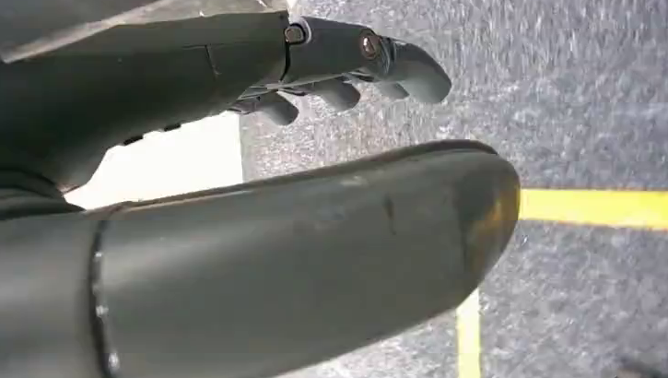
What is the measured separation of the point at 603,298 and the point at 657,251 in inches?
3.15

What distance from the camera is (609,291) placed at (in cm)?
45.5

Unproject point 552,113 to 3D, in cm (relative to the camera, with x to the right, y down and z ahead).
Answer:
(26.4, -9.1, 48.5)

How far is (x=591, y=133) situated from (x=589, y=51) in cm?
9.0

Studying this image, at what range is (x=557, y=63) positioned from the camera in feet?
1.54

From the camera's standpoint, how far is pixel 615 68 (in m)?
0.43

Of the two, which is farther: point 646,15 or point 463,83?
point 463,83

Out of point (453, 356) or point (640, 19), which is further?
point (453, 356)

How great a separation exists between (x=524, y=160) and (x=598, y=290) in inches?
6.91

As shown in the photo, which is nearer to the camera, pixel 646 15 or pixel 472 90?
pixel 646 15

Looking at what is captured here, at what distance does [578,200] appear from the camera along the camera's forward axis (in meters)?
0.47

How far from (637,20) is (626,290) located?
285 mm

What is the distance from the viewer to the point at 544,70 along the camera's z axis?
0.48 m

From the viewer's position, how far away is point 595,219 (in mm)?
460

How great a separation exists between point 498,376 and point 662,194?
1.095ft

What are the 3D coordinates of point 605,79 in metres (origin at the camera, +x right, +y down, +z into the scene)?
(0.295, -0.119, 0.436)

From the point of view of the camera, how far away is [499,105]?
533 mm

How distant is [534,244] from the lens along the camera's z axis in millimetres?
513

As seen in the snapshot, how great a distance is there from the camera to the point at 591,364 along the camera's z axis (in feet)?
1.59

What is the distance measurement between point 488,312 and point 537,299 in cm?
7.9

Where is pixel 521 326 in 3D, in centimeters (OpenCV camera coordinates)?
(25.4, 18.7, 54.2)
